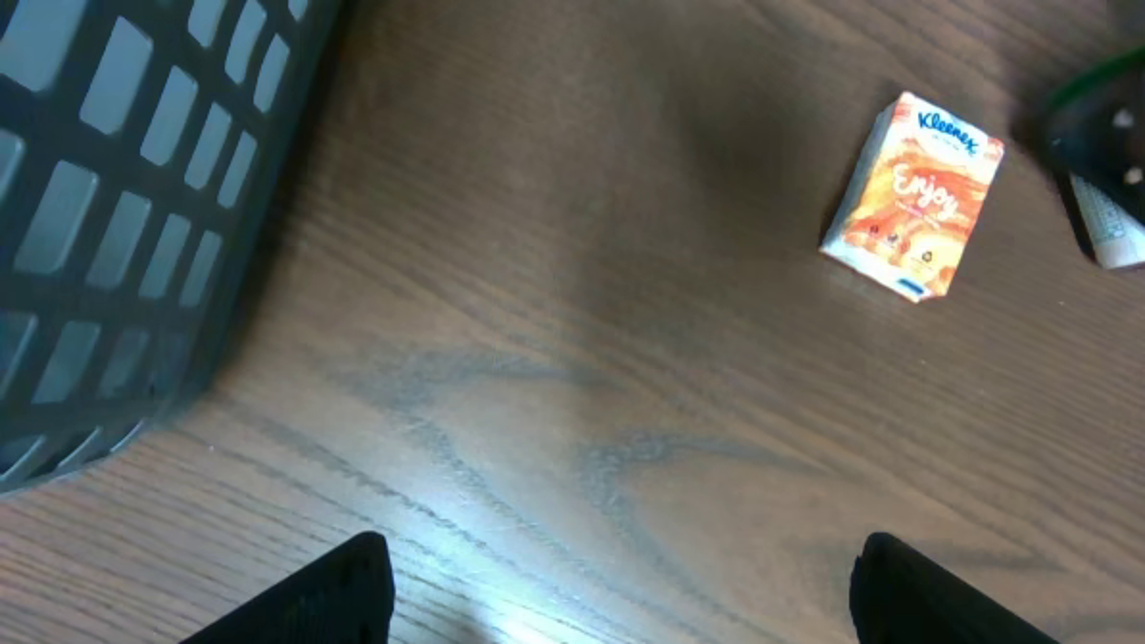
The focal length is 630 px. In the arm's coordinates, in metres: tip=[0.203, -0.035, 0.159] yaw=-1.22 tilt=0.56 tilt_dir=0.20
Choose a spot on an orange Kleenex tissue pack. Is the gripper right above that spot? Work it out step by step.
Orange Kleenex tissue pack: pixel (925, 173)
Where the gripper would land: (576, 466)
Offset right in the image ~ 0.138 m
Offset up in the image ~ 0.122 m
Image right, in the arm's axes = (cos(yaw), sin(yaw)) = (cos(-1.22), sin(-1.22)) = (0.344, -0.939)
Image up, in the arm's axes = (-sin(yaw), cos(yaw)) = (0.939, 0.344)
Move = offset right * image right + offset up * image up = 0.138 * (0.344, -0.939) + 0.122 * (0.939, 0.344) = (0.162, -0.088) m
Goal = tip + move = (0.203, -0.035) + (0.162, -0.088) = (0.365, -0.123) m
Length of the move = sqrt(0.162**2 + (-0.088)**2) = 0.184 m
Lined up (within 0.02 m)? 0.184 >= 0.02, so no
